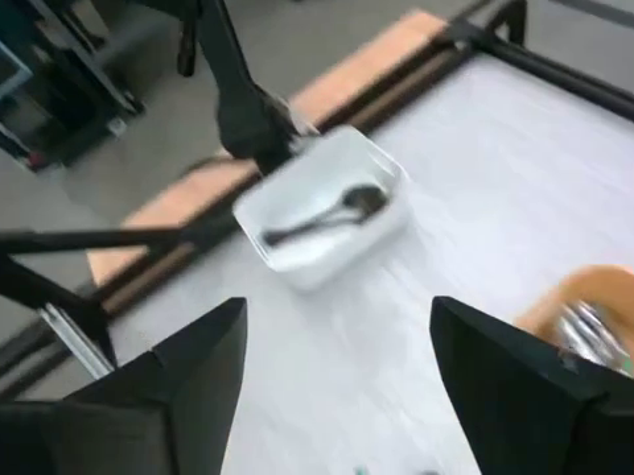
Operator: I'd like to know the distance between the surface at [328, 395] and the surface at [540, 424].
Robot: 43.2 cm
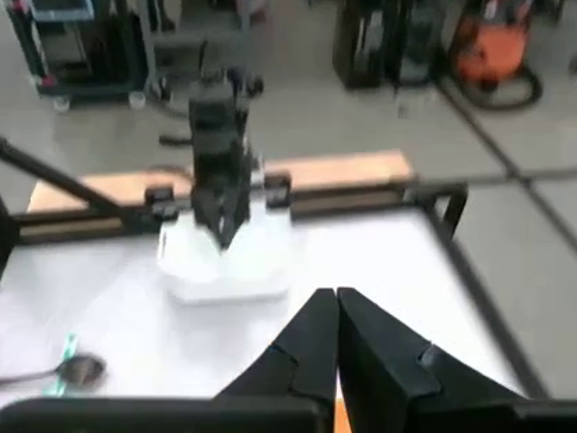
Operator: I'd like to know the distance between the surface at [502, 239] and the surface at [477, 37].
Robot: 148.0 cm
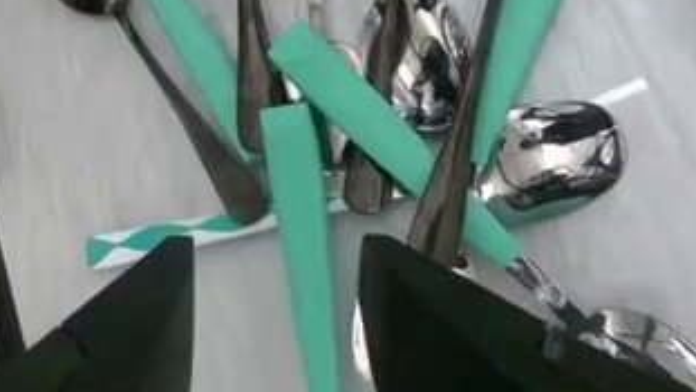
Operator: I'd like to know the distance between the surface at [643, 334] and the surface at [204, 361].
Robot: 15.5 cm
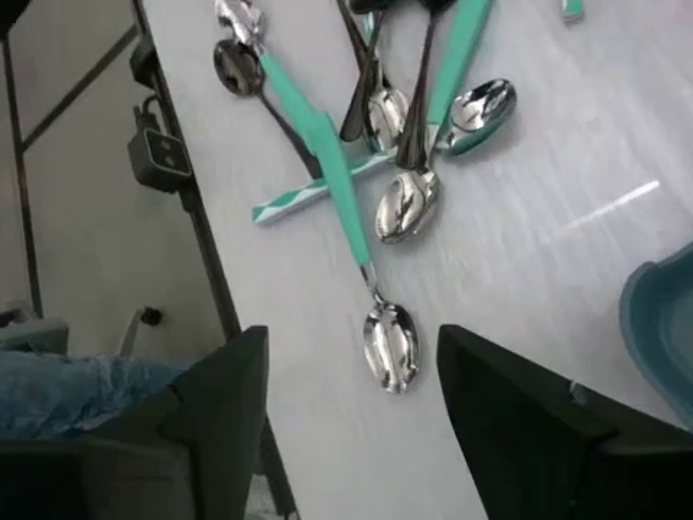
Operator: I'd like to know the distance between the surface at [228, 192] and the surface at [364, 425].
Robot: 22.0 cm
